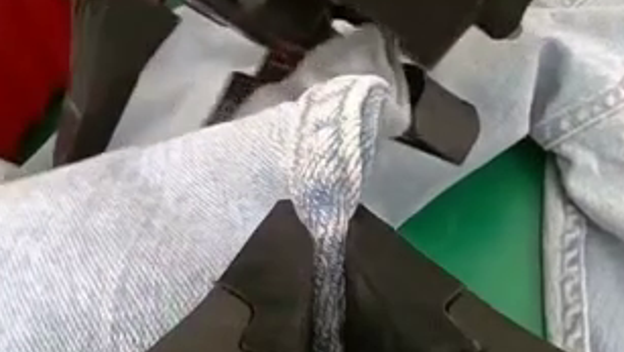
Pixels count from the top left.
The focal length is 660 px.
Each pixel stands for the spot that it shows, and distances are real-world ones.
The segment joining point (228, 304) and point (427, 192) has a length of 27.4 cm.
Point (468, 265) and point (336, 70) are 16.6 cm apart.
Of point (228, 304) and point (468, 265), the one farther from the camera is point (468, 265).
Between point (427, 192) and point (104, 96), the one closer to the camera is point (104, 96).
Seen from the camera, point (336, 70) lies at a depth of 19.9 cm.
The z-distance from the camera to point (586, 23) is 36.9 cm.
